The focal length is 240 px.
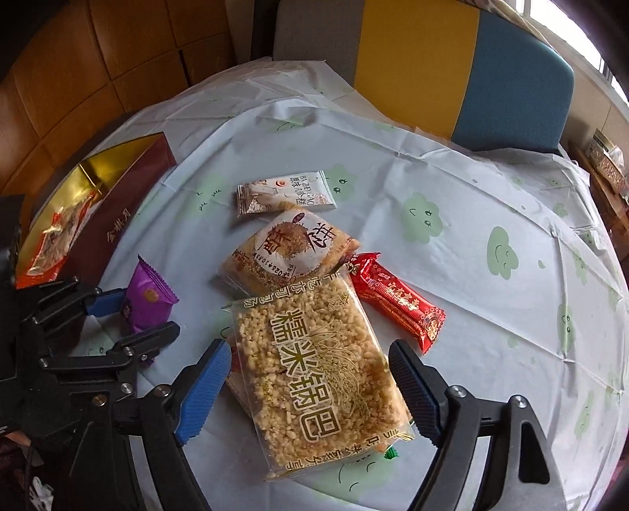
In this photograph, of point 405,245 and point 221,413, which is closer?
point 221,413

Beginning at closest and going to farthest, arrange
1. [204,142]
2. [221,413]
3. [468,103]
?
[221,413] → [204,142] → [468,103]

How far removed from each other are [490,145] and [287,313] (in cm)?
84.6

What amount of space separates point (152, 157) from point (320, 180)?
20.5 centimetres

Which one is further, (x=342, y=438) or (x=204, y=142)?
(x=204, y=142)

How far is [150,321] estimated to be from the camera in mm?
139

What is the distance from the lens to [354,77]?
0.621 meters

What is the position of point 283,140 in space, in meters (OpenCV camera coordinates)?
(-0.032, -0.167, 0.268)

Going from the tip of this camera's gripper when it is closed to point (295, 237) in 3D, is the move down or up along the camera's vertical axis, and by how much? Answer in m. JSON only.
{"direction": "up", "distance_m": 0.064}

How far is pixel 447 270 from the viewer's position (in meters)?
0.184

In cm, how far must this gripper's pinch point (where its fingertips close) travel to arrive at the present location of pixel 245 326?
3.8

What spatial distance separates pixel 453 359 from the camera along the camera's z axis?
0.488 feet

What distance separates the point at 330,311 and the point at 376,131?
0.901 feet

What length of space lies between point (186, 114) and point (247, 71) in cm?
35.5

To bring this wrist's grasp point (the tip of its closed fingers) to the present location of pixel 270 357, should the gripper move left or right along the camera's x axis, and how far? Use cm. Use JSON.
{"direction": "left", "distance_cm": 2.2}

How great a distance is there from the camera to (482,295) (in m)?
0.171

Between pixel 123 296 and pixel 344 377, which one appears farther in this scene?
pixel 123 296

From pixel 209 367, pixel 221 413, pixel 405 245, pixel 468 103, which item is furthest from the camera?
pixel 468 103

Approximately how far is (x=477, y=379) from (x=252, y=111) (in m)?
0.426

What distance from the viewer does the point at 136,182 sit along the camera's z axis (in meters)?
0.207

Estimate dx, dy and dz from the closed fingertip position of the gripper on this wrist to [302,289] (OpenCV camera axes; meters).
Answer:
(-0.005, -0.028, 0.010)

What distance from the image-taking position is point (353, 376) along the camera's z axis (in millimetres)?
112

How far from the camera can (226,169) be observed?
245mm

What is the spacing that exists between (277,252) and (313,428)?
0.117 m

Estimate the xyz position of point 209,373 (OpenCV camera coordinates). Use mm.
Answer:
(-40, 40, 86)

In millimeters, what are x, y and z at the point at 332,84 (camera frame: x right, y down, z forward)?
(73, -578, 564)

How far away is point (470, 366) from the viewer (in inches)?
5.69
